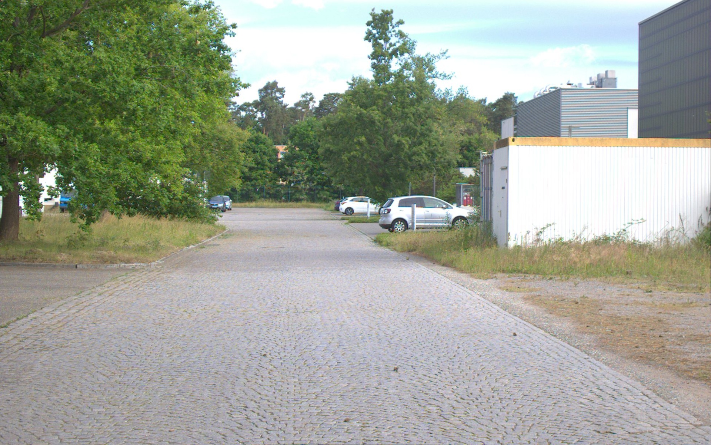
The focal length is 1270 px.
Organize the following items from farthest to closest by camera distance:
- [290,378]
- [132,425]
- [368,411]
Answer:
[290,378]
[368,411]
[132,425]

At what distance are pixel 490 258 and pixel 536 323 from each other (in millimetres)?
10950

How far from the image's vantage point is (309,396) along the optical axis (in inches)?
383

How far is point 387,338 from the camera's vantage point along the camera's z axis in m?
13.5

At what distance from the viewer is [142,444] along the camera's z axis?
25.7 feet

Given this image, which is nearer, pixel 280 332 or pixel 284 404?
pixel 284 404

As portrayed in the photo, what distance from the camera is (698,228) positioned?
28.4 metres

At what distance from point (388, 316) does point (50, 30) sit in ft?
52.6

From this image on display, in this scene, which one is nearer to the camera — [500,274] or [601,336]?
[601,336]

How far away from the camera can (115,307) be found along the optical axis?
17536 mm

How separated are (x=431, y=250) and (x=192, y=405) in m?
24.6

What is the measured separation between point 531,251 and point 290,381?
16564mm

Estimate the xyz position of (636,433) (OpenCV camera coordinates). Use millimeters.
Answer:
(1879, 1414, 8404)

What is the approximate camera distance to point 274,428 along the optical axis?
8.51 m

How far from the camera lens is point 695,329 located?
48.4ft

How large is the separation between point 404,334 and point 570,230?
1510 cm

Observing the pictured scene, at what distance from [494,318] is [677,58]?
156ft

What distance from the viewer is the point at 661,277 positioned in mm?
23440

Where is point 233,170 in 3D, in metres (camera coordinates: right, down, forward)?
(-5.33, -2.10, 56.44)

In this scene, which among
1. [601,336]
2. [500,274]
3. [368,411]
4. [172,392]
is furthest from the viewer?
[500,274]

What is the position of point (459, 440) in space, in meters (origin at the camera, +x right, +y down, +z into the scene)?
(0.67, 1.40, 8.06)

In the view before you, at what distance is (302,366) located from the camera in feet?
37.2

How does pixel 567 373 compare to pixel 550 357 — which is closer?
pixel 567 373
